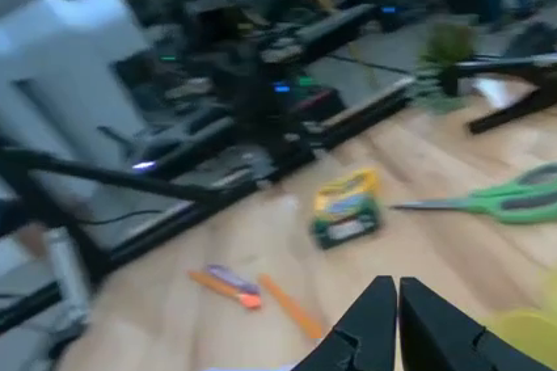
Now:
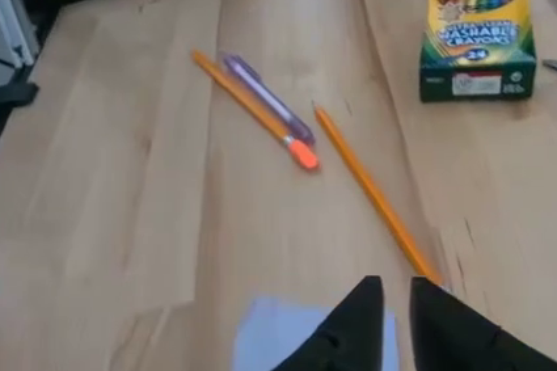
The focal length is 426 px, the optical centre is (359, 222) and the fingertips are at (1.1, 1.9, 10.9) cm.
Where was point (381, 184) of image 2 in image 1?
[297, 302]
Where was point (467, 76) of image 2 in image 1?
[338, 226]
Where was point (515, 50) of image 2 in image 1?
[363, 204]
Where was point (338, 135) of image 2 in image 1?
[272, 284]
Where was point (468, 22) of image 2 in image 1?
[339, 200]
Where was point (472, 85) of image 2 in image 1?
[344, 230]
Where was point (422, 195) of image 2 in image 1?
[320, 298]
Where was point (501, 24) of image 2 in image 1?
[356, 195]
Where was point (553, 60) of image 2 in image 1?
[395, 204]
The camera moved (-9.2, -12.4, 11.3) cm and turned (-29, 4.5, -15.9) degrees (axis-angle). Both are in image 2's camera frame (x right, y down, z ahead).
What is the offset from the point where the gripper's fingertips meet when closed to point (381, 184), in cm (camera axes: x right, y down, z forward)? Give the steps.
In image 1: (297, 302)
Lens distortion: small
With the camera's turn undone = (297, 302) rotated by (29, -4.5, 15.9) degrees = (269, 56)
Shift in y = 56 - 184 = -128 px
Pixels from centre = 56 - 222 = -166 px
Depth = (focal length · move down - pixels from centre · move ahead) / shift = (426 · (-12.4) - (-166) · 11.3) / (-128) = (-5282.4 - (-1875.8)) / (-128) = -3406.6 / (-128) = 26.6 cm
Right of the camera = (x - centre x) · depth / focal length = (381 - 359) · 26.6 / 426 = 1.4 cm
Down from the camera = (y - centre y) · depth / focal length = (184 - 222) · 26.6 / 426 = -2.4 cm
From the fingertips = (right, down, depth) - fingertips = (1.4, -2.4, 26.6) - (1.1, 1.9, 10.9) = (0.3, -4.3, 15.7) cm
Would the fingertips close on that exact spot? no
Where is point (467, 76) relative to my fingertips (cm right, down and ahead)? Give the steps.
In image 1: (338, 226)
Lens distortion: small
With the camera's turn undone = (338, 226) rotated by (29, -4.5, 15.9) degrees = (332, -19)
Shift in x = 332 - 467 = -135 px
Pixels from centre = 332 - 359 = -27 px
Depth = (focal length · move right - pixels from centre · move ahead) / shift = (426 · (-9.2) - (-27) · 11.3) / (-135) = (-3919.2 - (-305.1)) / (-135) = -3614.1 / (-135) = 26.8 cm
Right of the camera = (x - centre x) · depth / focal length = (467 - 359) · 26.8 / 426 = 6.8 cm
Down from the camera = (y - centre y) · depth / focal length = (76 - 222) · 26.8 / 426 = -9.2 cm
From the fingertips = (right, down, depth) - fingertips = (6.8, -9.2, 26.8) - (1.1, 1.9, 10.9) = (5.7, -11.1, 15.9) cm
Would the fingertips close on that exact spot? no
